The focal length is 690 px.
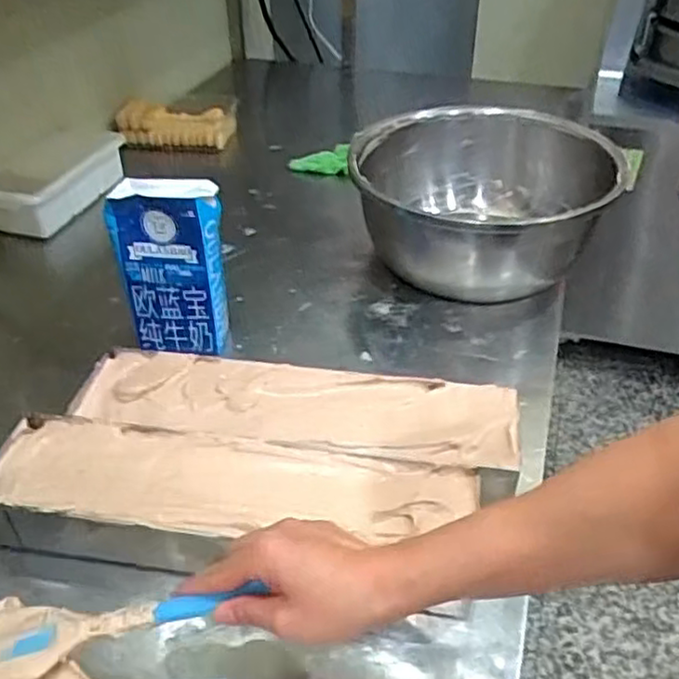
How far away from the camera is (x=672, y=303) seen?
6.034 feet

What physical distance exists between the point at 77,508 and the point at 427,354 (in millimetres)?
408

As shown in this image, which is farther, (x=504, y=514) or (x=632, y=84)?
(x=632, y=84)

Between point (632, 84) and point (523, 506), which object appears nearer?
point (523, 506)

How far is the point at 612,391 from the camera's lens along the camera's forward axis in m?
1.882

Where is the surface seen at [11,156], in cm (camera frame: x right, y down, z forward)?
(-50.9, -28.4, 106.6)

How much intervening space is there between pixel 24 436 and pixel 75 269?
462 mm

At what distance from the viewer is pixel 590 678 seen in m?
1.265

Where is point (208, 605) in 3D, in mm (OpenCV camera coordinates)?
(-85, 174, 449)

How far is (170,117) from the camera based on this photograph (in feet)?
3.938

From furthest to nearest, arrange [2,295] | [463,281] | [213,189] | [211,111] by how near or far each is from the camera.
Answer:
[211,111] > [2,295] > [463,281] > [213,189]

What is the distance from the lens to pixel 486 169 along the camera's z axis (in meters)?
1.017

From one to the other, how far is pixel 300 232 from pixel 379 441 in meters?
0.484

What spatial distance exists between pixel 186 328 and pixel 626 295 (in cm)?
142.7

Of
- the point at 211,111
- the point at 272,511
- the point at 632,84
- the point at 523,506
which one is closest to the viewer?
the point at 523,506

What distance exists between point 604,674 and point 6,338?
1.185 metres

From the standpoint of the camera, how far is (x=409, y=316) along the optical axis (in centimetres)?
83.5

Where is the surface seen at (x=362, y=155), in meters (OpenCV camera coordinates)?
(0.030, -0.242, 0.904)

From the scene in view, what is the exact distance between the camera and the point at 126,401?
0.638 m

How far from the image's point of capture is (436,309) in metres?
0.844

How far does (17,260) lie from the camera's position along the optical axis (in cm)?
98.7

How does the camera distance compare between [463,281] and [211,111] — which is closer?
[463,281]

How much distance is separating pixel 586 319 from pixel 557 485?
1567 mm
